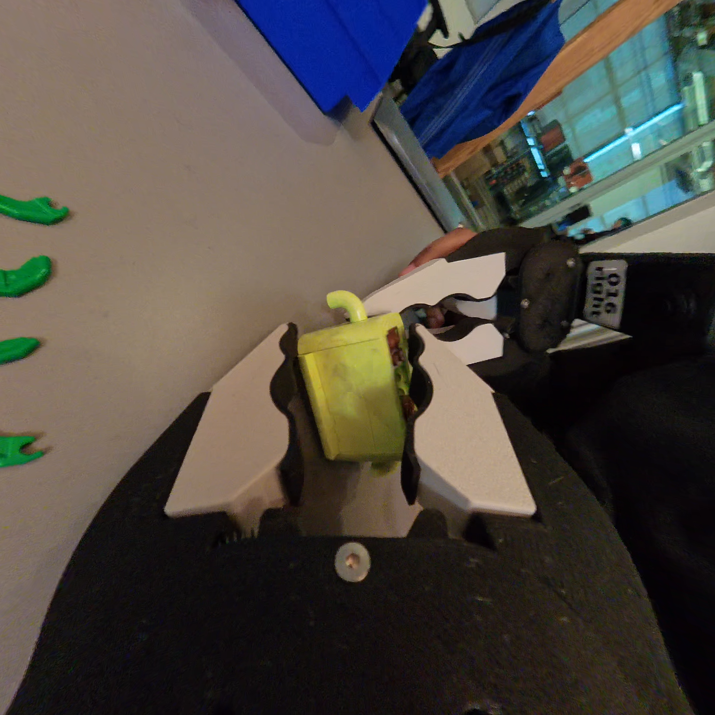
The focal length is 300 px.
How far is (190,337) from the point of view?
0.121 metres

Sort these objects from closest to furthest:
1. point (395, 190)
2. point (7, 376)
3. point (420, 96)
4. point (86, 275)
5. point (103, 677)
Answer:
point (103, 677)
point (7, 376)
point (86, 275)
point (395, 190)
point (420, 96)

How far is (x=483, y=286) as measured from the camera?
0.180m

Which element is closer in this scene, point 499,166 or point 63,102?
point 63,102

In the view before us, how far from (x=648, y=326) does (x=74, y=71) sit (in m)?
0.285

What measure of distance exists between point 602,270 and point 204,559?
235 millimetres

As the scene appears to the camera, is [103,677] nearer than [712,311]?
Yes

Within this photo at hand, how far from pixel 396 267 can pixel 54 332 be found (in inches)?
9.41

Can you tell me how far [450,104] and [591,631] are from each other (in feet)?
6.358

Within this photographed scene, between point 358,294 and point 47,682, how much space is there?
0.669 ft

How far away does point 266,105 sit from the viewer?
0.206 m

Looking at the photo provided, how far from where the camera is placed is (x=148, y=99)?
0.458ft

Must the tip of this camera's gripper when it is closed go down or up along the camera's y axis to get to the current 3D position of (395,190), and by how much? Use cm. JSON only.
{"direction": "up", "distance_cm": 17.1}

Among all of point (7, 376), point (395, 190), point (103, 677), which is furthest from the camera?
point (395, 190)

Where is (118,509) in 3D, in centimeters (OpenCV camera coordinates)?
(-4.9, 3.1, 6.1)

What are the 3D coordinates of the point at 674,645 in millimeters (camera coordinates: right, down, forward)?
(168, 153, 159)

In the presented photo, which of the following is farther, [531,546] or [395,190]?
[395,190]

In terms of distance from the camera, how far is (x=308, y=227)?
0.199 meters

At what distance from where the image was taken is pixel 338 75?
23.7cm

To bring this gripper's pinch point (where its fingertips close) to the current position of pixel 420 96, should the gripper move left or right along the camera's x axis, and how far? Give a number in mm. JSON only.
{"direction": "right", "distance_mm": 316}

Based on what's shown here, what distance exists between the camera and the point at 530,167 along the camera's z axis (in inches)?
192.17

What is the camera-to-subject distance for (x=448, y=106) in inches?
57.39

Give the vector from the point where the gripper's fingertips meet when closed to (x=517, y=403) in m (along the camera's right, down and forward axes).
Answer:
(0.187, 0.069, 0.199)

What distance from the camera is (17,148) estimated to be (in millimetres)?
99

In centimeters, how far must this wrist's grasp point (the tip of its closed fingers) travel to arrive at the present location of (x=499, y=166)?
609.8

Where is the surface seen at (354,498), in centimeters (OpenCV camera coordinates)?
(-0.2, 7.4, 15.8)

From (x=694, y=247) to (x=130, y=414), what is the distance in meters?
3.416
